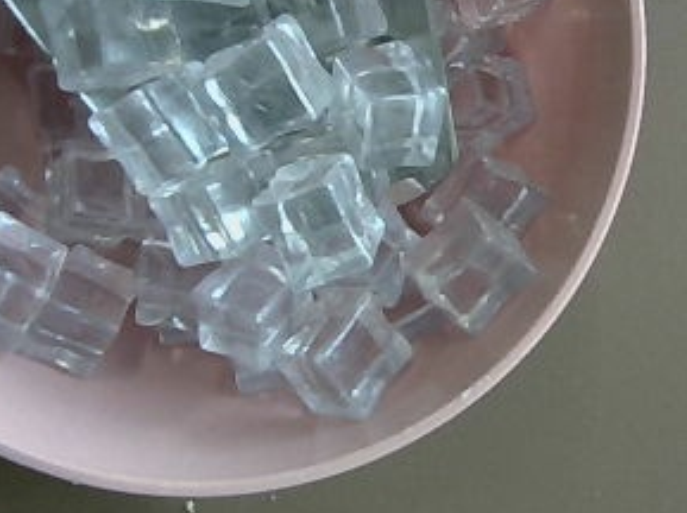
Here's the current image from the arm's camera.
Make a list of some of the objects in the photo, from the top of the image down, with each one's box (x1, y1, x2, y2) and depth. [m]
- clear ice cube: [202, 14, 333, 150], 0.247 m
- clear ice cube: [333, 40, 447, 171], 0.251 m
- clear ice cube: [447, 55, 537, 152], 0.302 m
- clear ice cube: [88, 64, 231, 195], 0.251 m
- clear ice cube: [257, 154, 385, 290], 0.251 m
- clear ice cube: [404, 200, 537, 335], 0.274 m
- clear ice cube: [190, 242, 309, 368], 0.258 m
- clear ice cube: [19, 245, 135, 378], 0.276 m
- clear ice cube: [281, 287, 411, 420], 0.266 m

